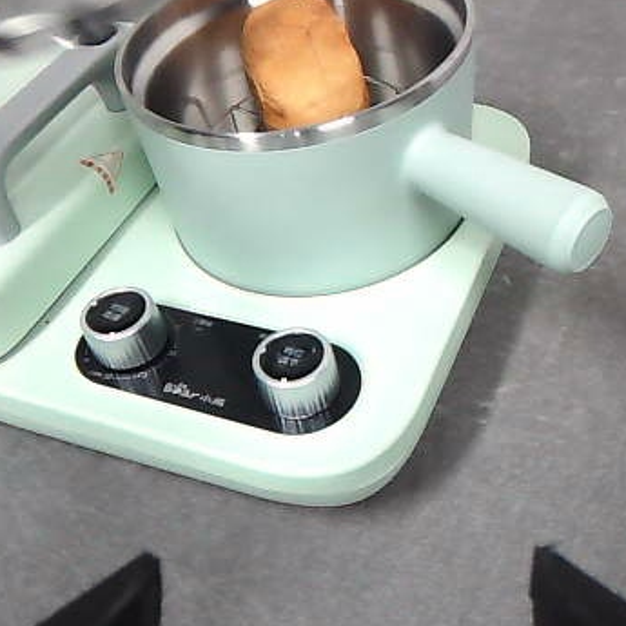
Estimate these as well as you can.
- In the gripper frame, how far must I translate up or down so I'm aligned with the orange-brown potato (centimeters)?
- up 7.4cm
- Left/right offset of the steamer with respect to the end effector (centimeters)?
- left 1.2cm
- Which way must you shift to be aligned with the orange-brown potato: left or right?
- left
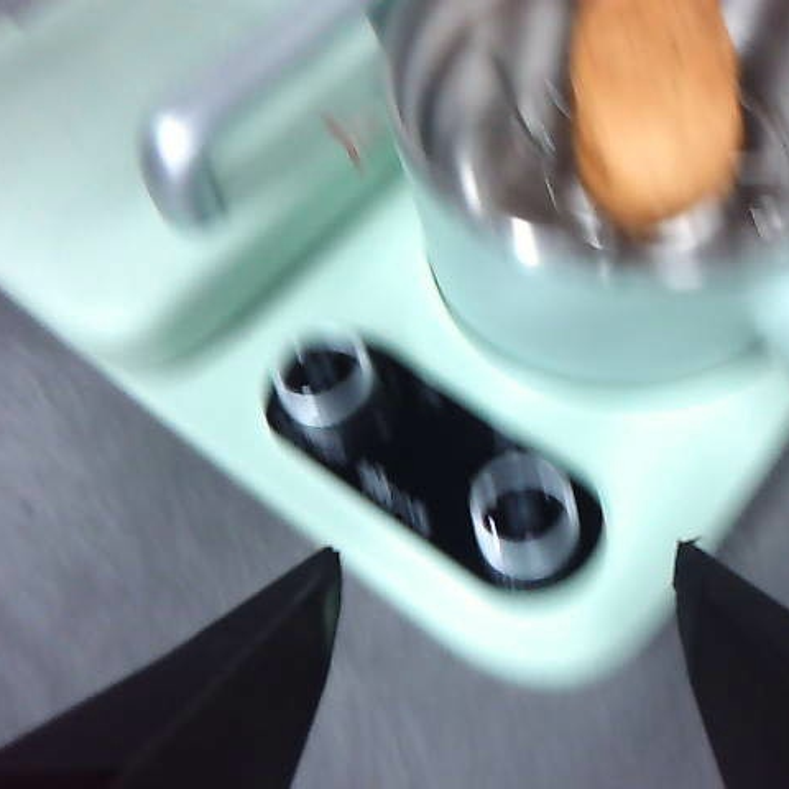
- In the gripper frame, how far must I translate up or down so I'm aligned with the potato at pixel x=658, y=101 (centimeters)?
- up 7.3cm
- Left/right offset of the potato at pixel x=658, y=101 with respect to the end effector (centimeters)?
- right 4.3cm
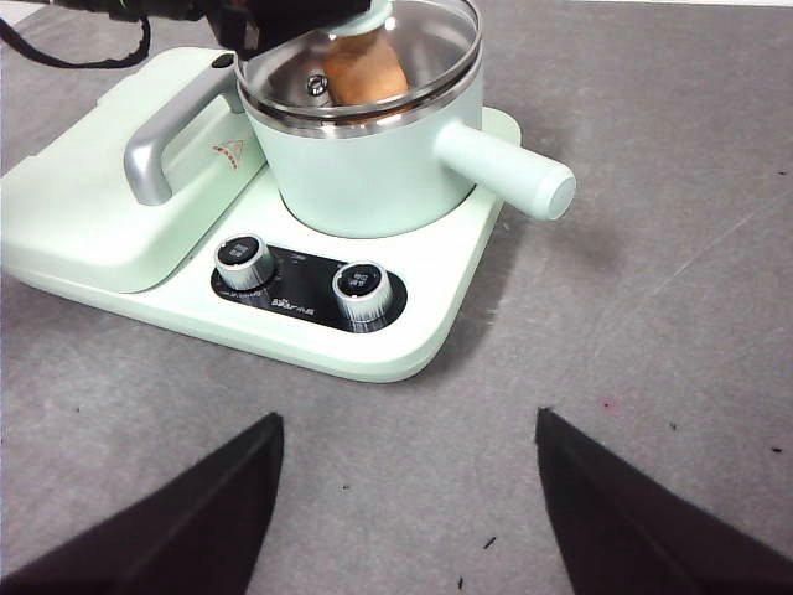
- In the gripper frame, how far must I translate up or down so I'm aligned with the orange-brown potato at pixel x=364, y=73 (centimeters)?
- up 7.5cm
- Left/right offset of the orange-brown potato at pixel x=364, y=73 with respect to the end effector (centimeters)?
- left 2.6cm
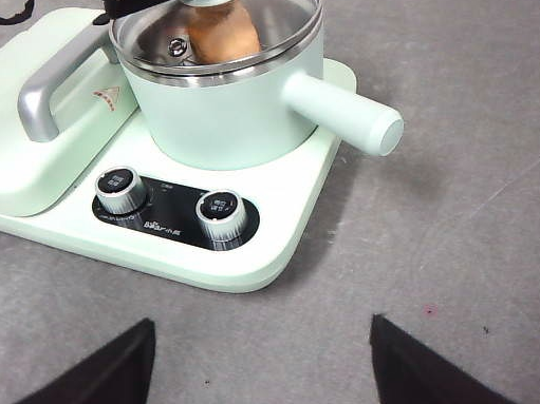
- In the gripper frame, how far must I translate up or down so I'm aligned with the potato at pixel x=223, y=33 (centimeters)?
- up 7.3cm
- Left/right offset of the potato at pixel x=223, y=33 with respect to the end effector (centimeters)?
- left 2.7cm
